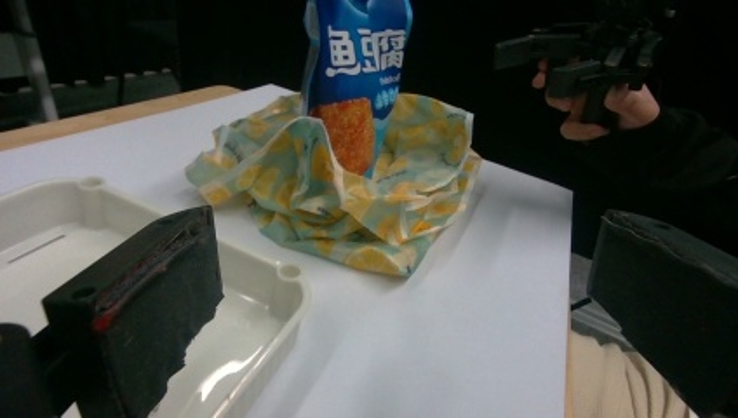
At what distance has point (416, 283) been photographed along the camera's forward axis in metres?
0.303

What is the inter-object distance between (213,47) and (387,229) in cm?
141.2

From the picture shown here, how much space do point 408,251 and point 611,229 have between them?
0.217 m

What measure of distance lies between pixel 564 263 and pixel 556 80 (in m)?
0.171

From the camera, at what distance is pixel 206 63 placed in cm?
144.1

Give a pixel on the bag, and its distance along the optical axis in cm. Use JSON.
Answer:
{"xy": [357, 70], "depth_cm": 31.9}

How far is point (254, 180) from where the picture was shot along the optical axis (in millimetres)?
307

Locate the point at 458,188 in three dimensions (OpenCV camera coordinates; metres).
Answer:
(0.096, -0.022, 0.407)

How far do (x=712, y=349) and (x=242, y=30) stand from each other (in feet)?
4.971

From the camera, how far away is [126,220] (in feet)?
0.875

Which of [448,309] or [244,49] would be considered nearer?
[448,309]

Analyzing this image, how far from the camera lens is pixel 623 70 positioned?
30.6 cm

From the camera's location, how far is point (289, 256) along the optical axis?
0.301m

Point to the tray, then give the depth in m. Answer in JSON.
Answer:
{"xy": [261, 295], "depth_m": 0.248}

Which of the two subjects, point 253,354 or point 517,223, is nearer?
point 253,354

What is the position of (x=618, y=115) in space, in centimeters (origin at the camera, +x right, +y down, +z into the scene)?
(25.0, -9.4, 37.6)

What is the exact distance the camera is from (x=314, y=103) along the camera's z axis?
30.3 cm

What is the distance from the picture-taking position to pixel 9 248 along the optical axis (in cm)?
24.4

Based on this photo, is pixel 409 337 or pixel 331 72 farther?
pixel 331 72
